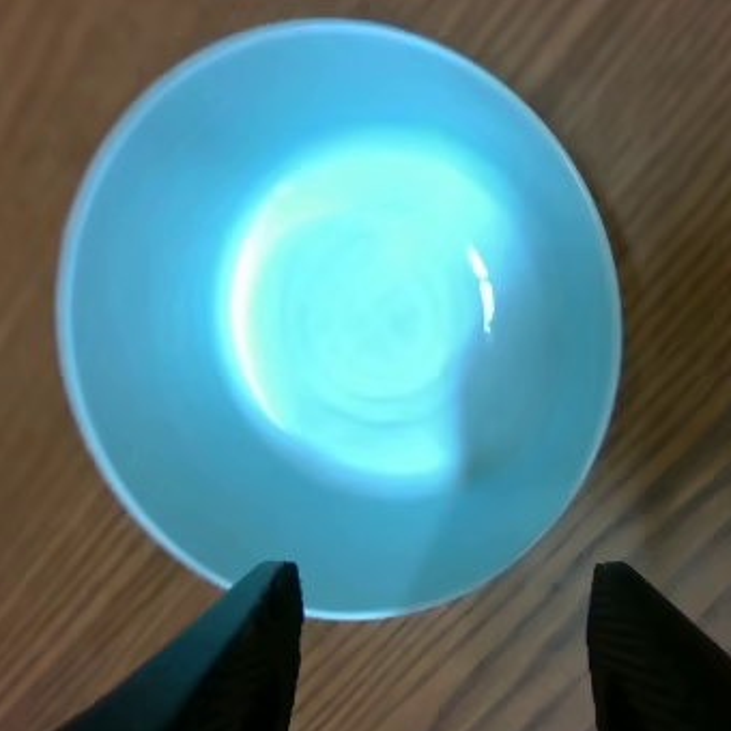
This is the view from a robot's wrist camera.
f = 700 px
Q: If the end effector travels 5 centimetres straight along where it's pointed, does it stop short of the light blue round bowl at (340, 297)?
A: Yes
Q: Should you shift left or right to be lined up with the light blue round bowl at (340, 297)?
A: Left
